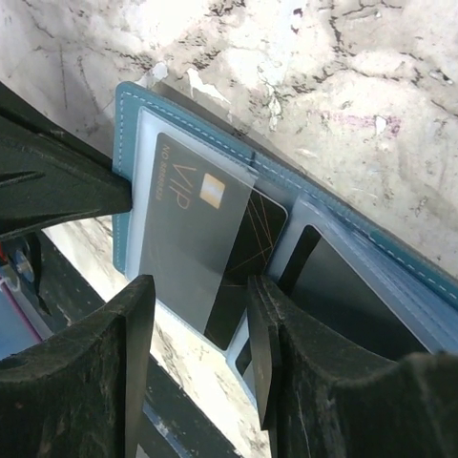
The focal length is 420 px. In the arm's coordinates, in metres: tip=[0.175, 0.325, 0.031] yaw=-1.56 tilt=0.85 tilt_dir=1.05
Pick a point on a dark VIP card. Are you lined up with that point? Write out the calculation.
Dark VIP card: at (264, 215)
Where the gripper would land, going straight down: (222, 271)
Gap right in the image ≈ 0.017 m
Gap up in the image ≈ 0.029 m
Image right, in the arm's axes = (cos(yaw), sin(yaw)) = (cos(-1.56), sin(-1.56)) = (0.011, -1.000)
Image up, in the arm's axes = (-sin(yaw), cos(yaw)) = (1.000, 0.011)
Move = gap right · image right + gap up · image up = 0.017 · (0.011, -1.000) + 0.029 · (1.000, 0.011) = (0.029, -0.017) m
New position = tip + move = (0.175, 0.325) + (0.029, -0.017) = (0.204, 0.308) m
Distance to move = √(0.029² + (-0.017)²) = 0.034 m
Lined up (within 0.02 m)? 0.034 ≥ 0.02, so no
